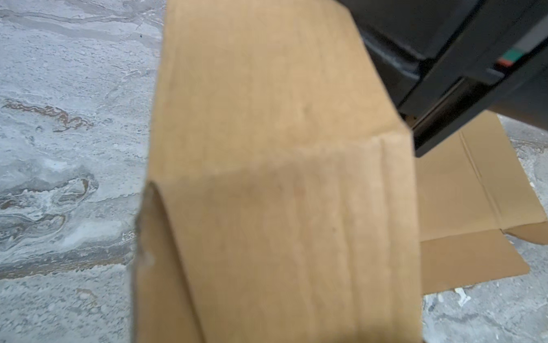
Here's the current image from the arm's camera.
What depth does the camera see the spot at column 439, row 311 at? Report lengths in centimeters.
19.2

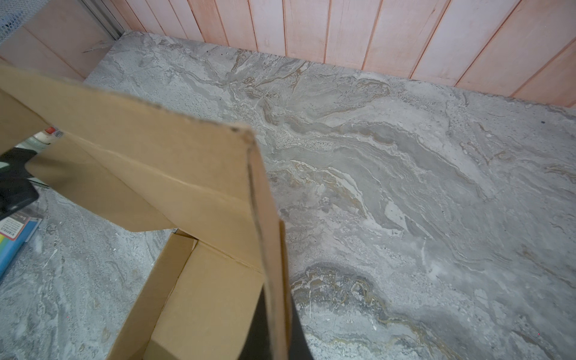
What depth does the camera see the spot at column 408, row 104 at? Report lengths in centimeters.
31.4

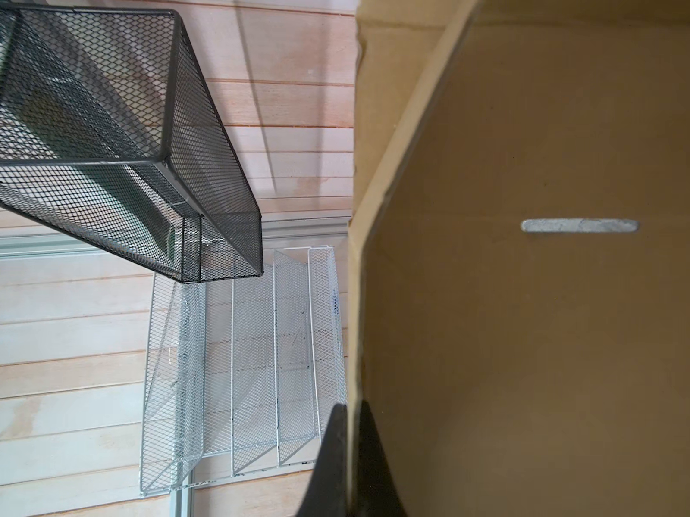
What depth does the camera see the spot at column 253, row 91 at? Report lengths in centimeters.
32.3

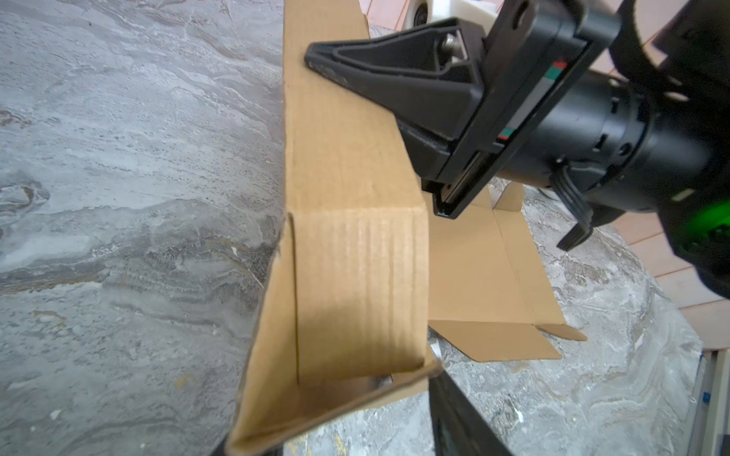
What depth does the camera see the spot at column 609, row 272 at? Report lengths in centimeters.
41.8

